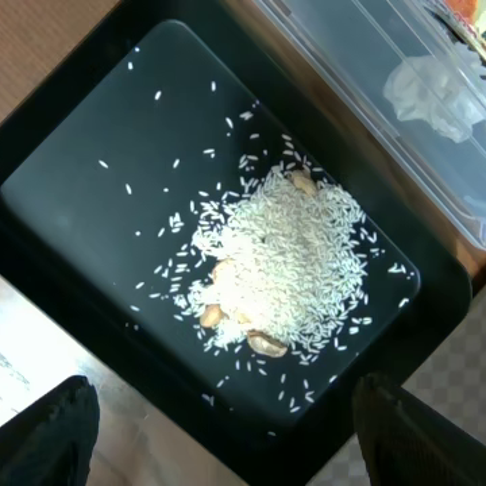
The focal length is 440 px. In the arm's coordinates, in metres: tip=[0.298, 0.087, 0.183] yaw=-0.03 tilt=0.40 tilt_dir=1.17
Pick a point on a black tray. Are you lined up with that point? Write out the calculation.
Black tray: pixel (43, 211)
Going straight down, the gripper lands at: (176, 269)
Offset right in the image ≈ -0.081 m
Offset up in the image ≈ 0.038 m
Image right, in the arm's axes = (cos(yaw), sin(yaw)) = (cos(-0.03), sin(-0.03)) = (1.000, -0.030)
Image up, in the arm's axes = (-sin(yaw), cos(yaw)) = (0.030, 1.000)
Move = offset right × image right + offset up × image up = -0.081 × (1.000, -0.030) + 0.038 × (0.030, 1.000) = (-0.080, 0.040) m
Target = tip + move = (0.298, 0.087) + (-0.080, 0.040) = (0.218, 0.127) m
Distance to move = √((-0.080)² + 0.040²) = 0.089 m
Lined up (within 0.02 m)? 0.089 ≥ 0.02, so no
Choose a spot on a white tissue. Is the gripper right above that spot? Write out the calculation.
White tissue: pixel (427, 92)
Going straight down, the gripper lands at: (176, 269)
Offset right in the image ≈ 0.134 m
Offset up in the image ≈ 0.105 m
Image right, in the arm's axes = (cos(yaw), sin(yaw)) = (cos(-0.03), sin(-0.03)) = (1.000, -0.030)
Image up, in the arm's axes = (-sin(yaw), cos(yaw)) = (0.030, 1.000)
Move = offset right × image right + offset up × image up = 0.134 × (1.000, -0.030) + 0.105 × (0.030, 1.000) = (0.137, 0.101) m
Target = tip + move = (0.298, 0.087) + (0.137, 0.101) = (0.435, 0.188) m
Distance to move = √(0.137² + 0.101²) = 0.170 m
Lined up (within 0.02 m)? 0.170 ≥ 0.02, so no
